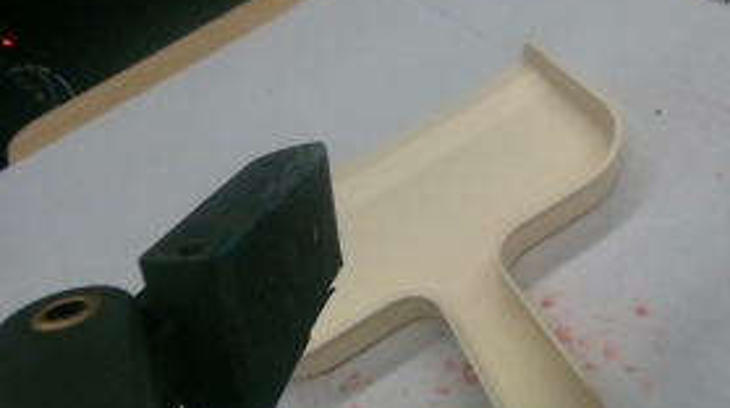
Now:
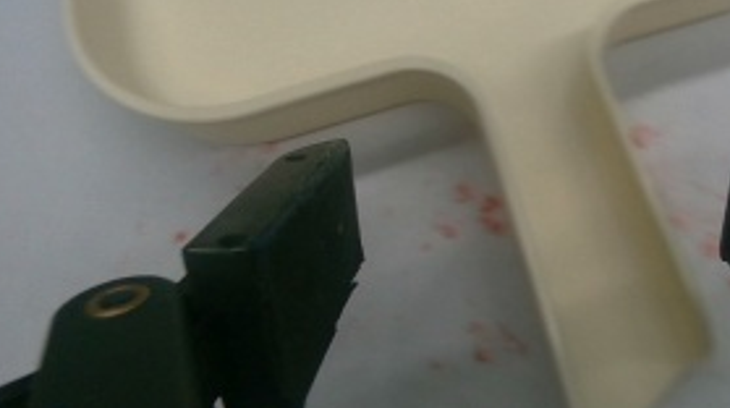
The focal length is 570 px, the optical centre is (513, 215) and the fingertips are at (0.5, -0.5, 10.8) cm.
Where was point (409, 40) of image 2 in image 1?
[400, 286]
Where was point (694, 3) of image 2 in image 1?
[560, 215]
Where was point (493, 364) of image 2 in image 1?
out of view
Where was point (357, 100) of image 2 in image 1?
[375, 328]
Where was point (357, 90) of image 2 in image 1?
[373, 321]
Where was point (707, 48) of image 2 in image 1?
[578, 237]
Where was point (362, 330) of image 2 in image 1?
out of view
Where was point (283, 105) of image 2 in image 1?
[333, 341]
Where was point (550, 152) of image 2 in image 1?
[495, 325]
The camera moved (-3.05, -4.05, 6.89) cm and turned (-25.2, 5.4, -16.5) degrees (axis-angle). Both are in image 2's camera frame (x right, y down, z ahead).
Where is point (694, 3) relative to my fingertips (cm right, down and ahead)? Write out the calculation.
In image 1: (560, 215)
Lens distortion: small
Without the rotation = (560, 215) rotated by (25.2, -5.4, 16.5) degrees = (545, -42)
Disparity in x = 545 - 694 = -149 px
Pixels from centre = 545 - 513 = 32 px
Depth = (focal length · move right - pixels from centre · move ahead) / disparity = (570 · (-3.05) - 32 · 6.89) / (-149) = (-1738.5 - 220.48) / (-149) = -1958.98 / (-149) = 13.1 cm
Right of the camera = (x - centre x) · depth / focal length = (694 - 513) · 13.1 / 570 = 4.2 cm
Down from the camera = (y - centre y) · depth / focal length = (3 - 215) · 13.1 / 570 = -4.9 cm
Offset = (right, down, depth) - fingertips = (4.2, -4.9, 13.1) - (0.5, -0.5, 10.8) = (3.7, -4.4, 2.3) cm
Is that point where the fingertips would close? no
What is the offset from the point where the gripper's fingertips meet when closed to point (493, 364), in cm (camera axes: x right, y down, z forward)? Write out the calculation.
In image 1: out of view, so can't triangulate
Depth by eye ≈ 11.5 cm
Right of the camera = (x - centre x) · depth / focal length = (493 - 513) · 11.5 / 570 = -0.4 cm
Down from the camera = (y - centre y) · depth / focal length = (364 - 215) · 11.5 / 570 = 3.0 cm
Offset = (right, down, depth) - fingertips = (-0.4, 3.0, 11.5) - (0.5, -0.5, 10.8) = (-0.9, 3.5, 0.7) cm
Is that point where the fingertips would close? no
